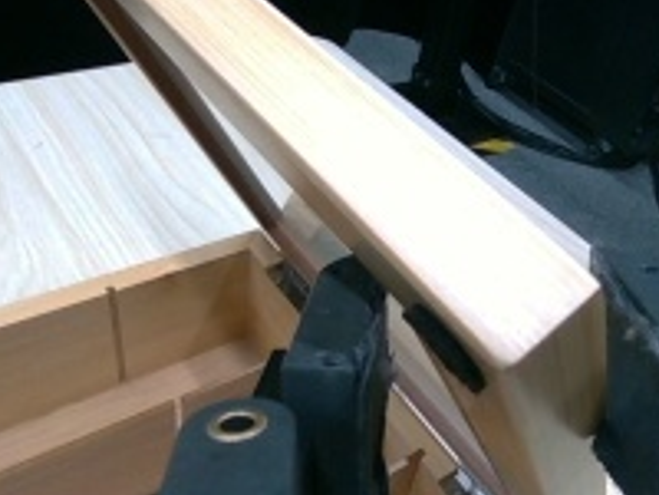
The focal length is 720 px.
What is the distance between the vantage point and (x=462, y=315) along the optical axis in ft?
0.232

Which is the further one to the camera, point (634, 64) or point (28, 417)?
point (634, 64)

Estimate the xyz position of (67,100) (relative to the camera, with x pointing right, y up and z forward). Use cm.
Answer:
(-19.6, 11.1, 57.7)

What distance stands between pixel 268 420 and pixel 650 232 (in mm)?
1682

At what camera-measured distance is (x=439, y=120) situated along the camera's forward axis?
70.62 inches

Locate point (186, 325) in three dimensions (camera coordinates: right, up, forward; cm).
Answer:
(-7.0, -3.9, 36.9)

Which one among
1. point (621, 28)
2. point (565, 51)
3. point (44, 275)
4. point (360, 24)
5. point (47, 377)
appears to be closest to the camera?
point (47, 377)

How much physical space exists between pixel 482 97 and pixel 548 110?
0.178 meters

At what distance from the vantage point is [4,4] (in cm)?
113.9

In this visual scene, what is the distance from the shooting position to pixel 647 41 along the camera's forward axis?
1.548 meters

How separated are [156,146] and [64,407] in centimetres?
23.7

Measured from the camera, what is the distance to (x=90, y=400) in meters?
0.367

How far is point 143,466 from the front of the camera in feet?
1.001

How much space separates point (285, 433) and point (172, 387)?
32.2cm

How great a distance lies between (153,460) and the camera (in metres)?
0.307

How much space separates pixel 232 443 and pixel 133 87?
572mm

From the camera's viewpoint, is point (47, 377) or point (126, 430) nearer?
point (126, 430)

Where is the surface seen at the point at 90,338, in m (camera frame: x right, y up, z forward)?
(-0.107, -0.041, 0.342)

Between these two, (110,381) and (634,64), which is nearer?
(110,381)

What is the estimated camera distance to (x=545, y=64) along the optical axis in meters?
1.768

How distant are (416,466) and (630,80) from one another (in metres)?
1.577

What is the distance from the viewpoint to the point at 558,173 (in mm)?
1716

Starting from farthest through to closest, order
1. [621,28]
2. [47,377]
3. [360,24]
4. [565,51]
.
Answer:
[360,24]
[565,51]
[621,28]
[47,377]
